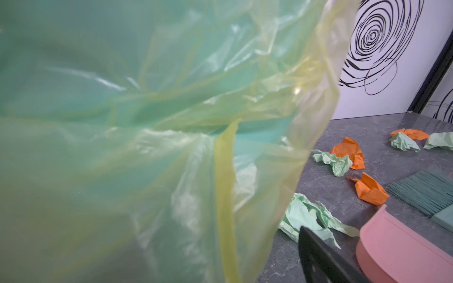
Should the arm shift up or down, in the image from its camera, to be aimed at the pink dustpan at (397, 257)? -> down
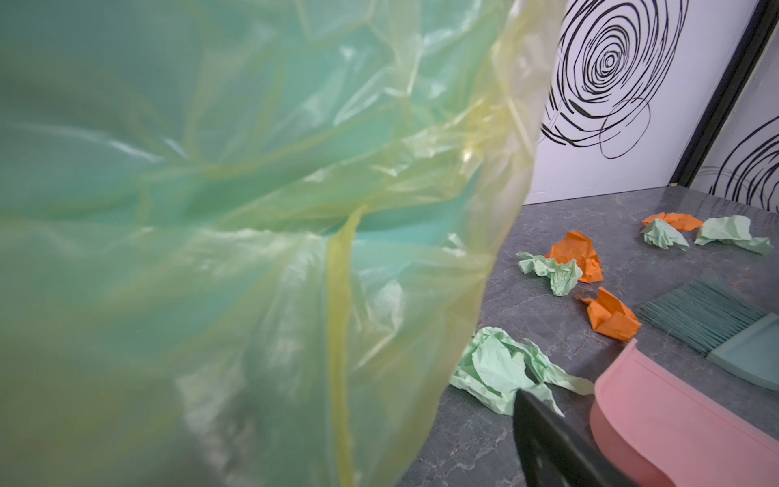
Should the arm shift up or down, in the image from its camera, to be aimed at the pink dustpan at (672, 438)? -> down
